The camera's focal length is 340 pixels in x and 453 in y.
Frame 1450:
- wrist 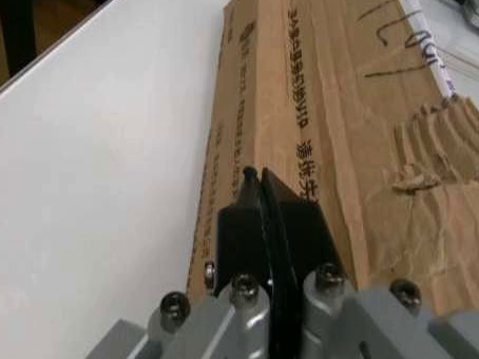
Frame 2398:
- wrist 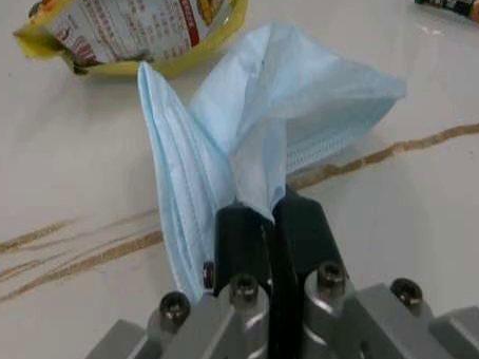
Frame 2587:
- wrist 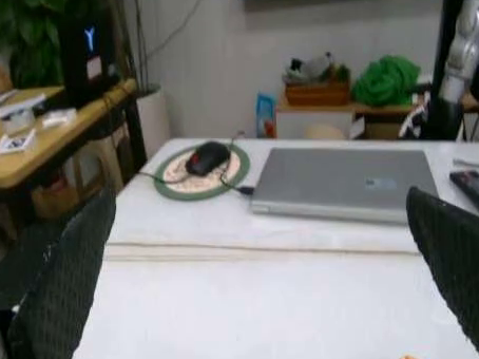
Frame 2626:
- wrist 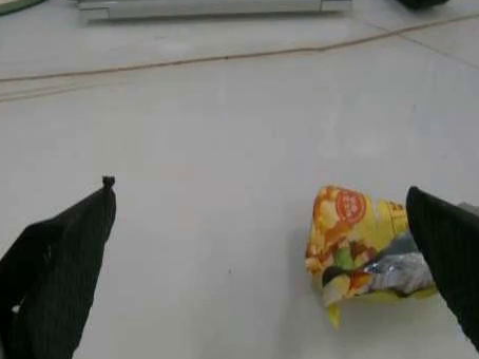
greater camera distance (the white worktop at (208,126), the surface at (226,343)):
the white worktop at (208,126)
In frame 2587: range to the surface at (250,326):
17.6 inches
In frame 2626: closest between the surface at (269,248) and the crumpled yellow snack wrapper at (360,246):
the crumpled yellow snack wrapper at (360,246)
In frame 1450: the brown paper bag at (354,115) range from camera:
5.9 inches
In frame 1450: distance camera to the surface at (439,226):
4.2 inches
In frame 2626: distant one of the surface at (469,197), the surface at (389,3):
the surface at (389,3)
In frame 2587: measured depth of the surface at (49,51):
87.4 inches
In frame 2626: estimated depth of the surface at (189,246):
8.9 inches
